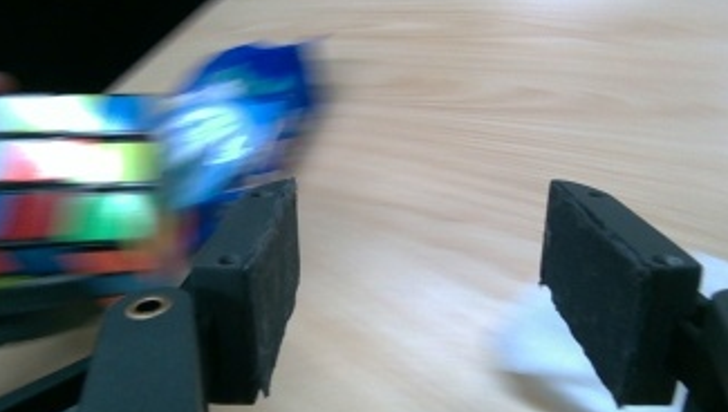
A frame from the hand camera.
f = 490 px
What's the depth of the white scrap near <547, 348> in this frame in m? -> Around 0.183 m.
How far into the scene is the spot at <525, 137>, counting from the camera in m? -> Around 0.253 m.
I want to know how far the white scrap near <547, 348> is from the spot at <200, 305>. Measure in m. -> Around 0.149 m.
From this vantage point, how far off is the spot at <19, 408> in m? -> Around 0.067 m.
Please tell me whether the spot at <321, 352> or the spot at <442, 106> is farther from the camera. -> The spot at <442, 106>.
